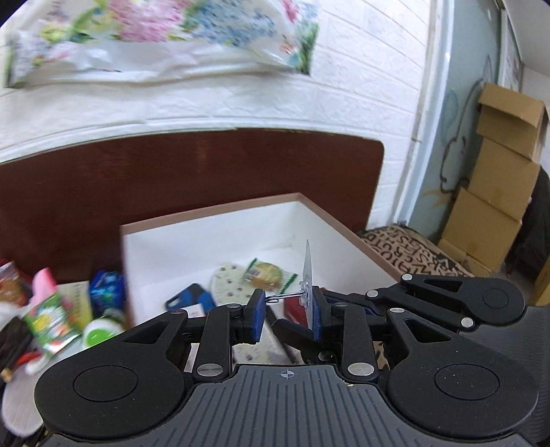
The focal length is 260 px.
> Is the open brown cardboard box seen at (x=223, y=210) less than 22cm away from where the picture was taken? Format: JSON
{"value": false}
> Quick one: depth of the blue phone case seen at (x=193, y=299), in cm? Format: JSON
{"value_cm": 35.6}
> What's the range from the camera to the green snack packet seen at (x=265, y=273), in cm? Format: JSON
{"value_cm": 41.3}
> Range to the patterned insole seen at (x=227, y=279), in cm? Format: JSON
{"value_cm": 40.9}
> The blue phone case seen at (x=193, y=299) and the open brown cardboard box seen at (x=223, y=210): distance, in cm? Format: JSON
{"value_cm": 14.4}
